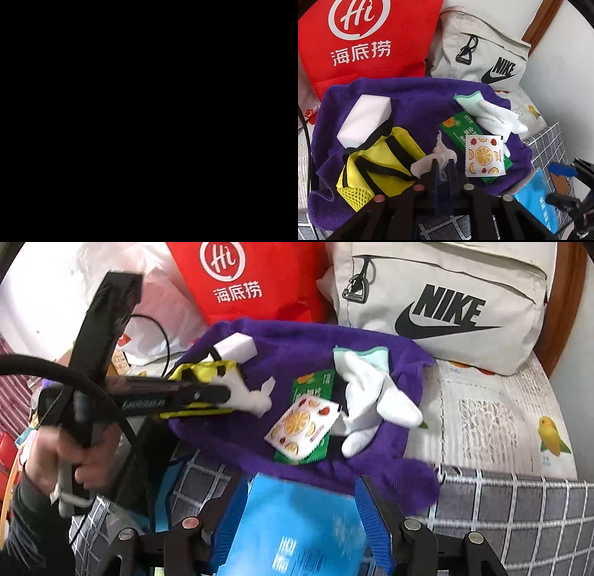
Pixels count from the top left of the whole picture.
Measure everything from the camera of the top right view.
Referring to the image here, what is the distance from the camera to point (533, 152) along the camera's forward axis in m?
0.24

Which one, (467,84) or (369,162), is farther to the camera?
(467,84)

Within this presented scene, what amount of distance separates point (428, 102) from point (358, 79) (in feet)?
0.43

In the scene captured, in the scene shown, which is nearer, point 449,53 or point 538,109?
point 449,53

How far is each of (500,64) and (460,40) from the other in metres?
0.11

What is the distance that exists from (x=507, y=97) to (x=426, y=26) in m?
0.29

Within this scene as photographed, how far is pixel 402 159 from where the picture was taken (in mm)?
128

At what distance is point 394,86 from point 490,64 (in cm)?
19.8

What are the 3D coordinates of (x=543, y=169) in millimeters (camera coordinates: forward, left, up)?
(229, -247, -117)

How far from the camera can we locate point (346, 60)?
0.13 m

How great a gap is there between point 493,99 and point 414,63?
172 millimetres

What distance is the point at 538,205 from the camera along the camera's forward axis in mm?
114

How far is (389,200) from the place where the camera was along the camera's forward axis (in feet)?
0.21

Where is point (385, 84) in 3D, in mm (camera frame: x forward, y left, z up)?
(187, 98, 59)

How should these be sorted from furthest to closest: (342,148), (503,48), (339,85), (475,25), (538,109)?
1. (538,109)
2. (503,48)
3. (475,25)
4. (339,85)
5. (342,148)

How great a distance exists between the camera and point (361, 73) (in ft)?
0.53

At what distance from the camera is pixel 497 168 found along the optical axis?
166mm

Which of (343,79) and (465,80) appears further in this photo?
(465,80)

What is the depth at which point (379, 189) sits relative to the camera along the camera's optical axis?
0.09 metres

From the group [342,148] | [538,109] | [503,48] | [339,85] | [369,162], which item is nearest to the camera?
[369,162]

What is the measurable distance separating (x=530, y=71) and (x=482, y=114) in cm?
49.6

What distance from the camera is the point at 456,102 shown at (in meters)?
0.24

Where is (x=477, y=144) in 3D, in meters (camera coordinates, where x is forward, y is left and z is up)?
(0.184, -0.047, -0.036)
